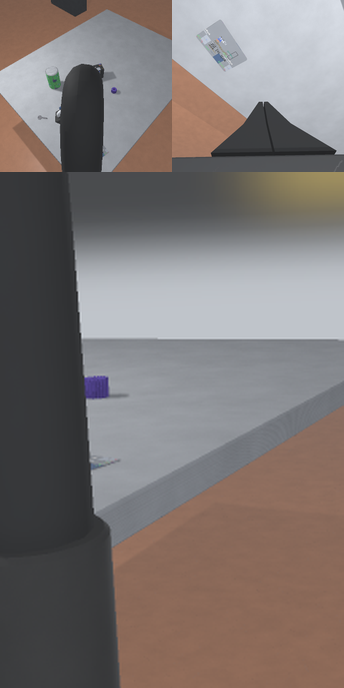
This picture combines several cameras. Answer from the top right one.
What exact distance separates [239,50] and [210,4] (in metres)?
0.087

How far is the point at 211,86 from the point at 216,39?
0.353ft

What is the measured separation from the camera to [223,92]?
341 mm

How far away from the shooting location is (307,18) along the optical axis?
255 mm

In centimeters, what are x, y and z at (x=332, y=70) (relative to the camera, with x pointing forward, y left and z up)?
(32.1, -15.1, 3.1)

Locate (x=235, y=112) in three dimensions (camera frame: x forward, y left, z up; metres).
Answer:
(1.340, 0.196, -0.233)

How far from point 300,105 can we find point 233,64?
193 mm

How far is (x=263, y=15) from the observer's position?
248 millimetres

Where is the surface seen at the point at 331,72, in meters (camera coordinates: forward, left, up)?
(0.324, -0.151, 0.027)

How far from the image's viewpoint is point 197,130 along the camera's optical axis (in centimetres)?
147.0

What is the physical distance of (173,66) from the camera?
1.030 m

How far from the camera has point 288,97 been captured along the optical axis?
0.359m

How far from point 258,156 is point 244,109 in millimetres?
325

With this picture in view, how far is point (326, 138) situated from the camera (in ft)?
1.529

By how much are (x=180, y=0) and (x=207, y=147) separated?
1.694 meters

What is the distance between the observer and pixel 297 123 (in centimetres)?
41.8

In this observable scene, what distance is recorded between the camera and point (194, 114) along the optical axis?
1.328 metres
